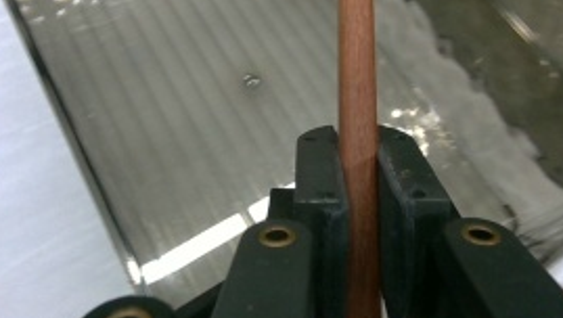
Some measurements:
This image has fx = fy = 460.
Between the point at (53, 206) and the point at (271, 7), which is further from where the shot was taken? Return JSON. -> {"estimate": "point at (271, 7)"}
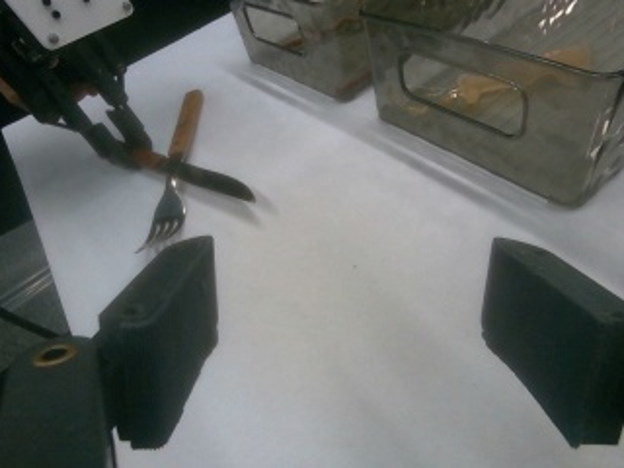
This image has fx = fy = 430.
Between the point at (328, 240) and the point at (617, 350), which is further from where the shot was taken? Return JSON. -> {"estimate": "point at (328, 240)"}
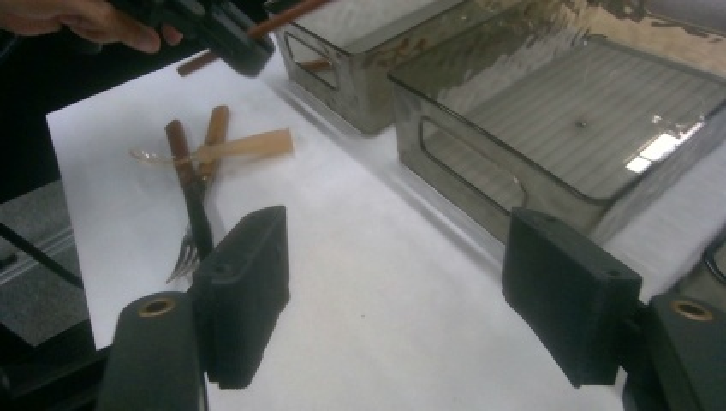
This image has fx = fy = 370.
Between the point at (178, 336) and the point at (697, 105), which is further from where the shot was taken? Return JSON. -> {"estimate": "point at (697, 105)"}
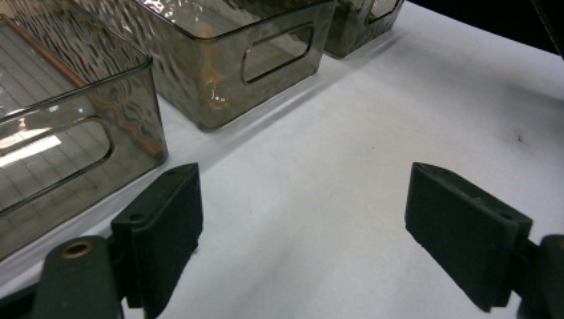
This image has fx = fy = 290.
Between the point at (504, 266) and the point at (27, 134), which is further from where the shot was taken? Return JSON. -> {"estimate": "point at (27, 134)"}
